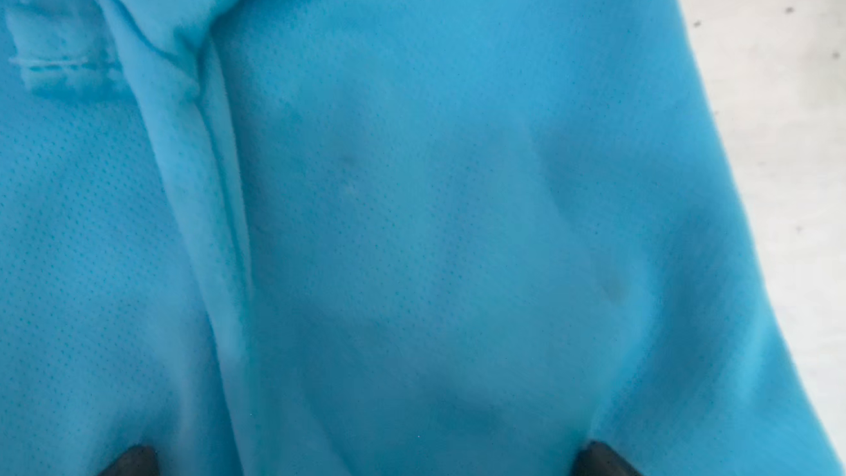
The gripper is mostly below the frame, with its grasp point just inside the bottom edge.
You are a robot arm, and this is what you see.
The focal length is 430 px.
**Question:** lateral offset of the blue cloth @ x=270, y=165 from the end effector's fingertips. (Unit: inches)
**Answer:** 0.9 inches left

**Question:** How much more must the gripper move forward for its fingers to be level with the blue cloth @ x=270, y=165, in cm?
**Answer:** 2.8 centimeters

